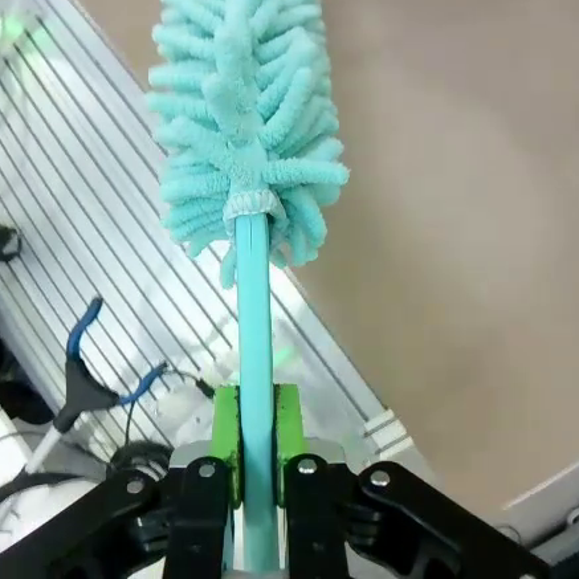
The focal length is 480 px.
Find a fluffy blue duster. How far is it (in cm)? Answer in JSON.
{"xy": [240, 96], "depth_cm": 12.9}
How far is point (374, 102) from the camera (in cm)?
37.5
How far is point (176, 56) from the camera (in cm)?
14.3
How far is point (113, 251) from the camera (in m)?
0.646
